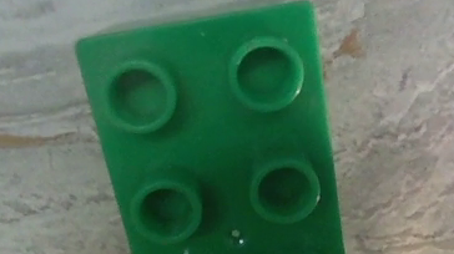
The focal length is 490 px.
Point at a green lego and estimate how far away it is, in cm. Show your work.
Position in the image: (208, 106)
Edge pixels: (127, 232), (335, 196)
Size in the image = √((335 − 127)² + (232 − 196)²) = 211 px
Real size ≈ 3.0 cm
Distance = focal length × real size / size in the image = 490 × 3.0 / 211 = 7.0 cm
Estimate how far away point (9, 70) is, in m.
0.082
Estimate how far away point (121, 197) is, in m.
0.068
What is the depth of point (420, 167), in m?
0.092
